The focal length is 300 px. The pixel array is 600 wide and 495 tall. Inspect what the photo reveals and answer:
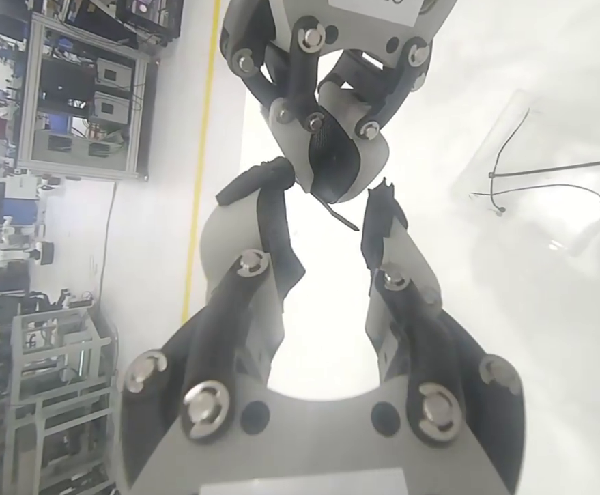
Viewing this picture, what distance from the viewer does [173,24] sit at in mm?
2383

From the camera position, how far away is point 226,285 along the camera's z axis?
91 mm

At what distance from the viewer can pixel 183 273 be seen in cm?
244.5

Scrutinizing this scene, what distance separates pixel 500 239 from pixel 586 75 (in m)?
0.14

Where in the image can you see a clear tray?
[586,226]

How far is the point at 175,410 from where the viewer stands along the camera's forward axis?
7.3cm

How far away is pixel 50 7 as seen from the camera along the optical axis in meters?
2.31

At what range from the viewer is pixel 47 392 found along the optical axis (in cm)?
338.8

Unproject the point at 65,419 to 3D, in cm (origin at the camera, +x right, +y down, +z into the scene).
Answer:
(-226.1, 161.3, 349.1)

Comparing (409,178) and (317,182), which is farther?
(409,178)

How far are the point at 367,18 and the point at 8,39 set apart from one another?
3805mm

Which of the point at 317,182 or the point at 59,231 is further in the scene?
the point at 59,231

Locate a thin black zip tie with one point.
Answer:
(344, 220)

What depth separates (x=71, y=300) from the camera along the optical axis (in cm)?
437.2

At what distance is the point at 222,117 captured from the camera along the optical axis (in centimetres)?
194.7

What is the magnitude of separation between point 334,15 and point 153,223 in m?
3.07

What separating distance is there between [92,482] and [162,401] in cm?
461.6

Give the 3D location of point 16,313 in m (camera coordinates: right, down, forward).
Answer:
(-3.295, 0.695, 4.032)
